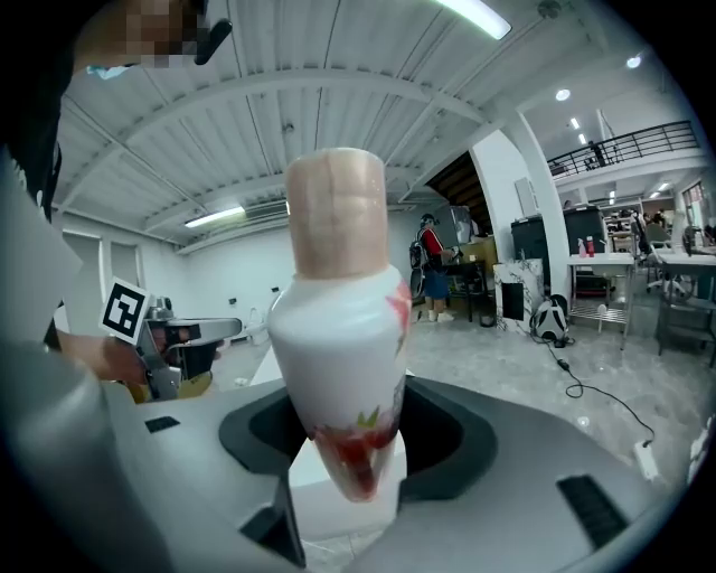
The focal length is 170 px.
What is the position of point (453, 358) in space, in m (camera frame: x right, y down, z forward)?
(0.966, 0.709, 1.519)

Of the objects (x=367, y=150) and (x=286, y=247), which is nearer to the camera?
(x=367, y=150)

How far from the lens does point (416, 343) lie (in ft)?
6.75

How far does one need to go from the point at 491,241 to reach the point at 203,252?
19.845 ft

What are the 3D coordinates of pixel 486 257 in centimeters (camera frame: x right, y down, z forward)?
(197.3, -48.7, 223.3)

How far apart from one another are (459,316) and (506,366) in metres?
1.50

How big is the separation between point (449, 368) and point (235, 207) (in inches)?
150.12

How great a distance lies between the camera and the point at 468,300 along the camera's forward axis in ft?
7.19

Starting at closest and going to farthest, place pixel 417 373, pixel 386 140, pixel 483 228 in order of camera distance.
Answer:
pixel 417 373, pixel 386 140, pixel 483 228

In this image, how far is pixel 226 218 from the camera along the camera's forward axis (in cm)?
296.6

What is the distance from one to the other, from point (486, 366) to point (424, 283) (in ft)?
4.73

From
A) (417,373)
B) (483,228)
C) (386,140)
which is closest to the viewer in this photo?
(417,373)

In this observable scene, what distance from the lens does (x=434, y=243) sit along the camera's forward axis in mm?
2210

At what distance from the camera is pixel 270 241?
12.262ft

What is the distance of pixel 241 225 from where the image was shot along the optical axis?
3129 mm

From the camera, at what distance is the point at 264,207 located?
2.92 metres

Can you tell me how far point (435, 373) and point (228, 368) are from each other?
9.913 ft

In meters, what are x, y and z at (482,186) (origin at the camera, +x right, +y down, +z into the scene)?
(1.997, -1.664, 2.107)

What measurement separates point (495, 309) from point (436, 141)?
2927 millimetres

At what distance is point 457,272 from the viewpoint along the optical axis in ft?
7.63

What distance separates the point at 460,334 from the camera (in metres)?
1.98

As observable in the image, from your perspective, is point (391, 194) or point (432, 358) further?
point (391, 194)

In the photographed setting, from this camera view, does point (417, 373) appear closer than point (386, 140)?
Yes
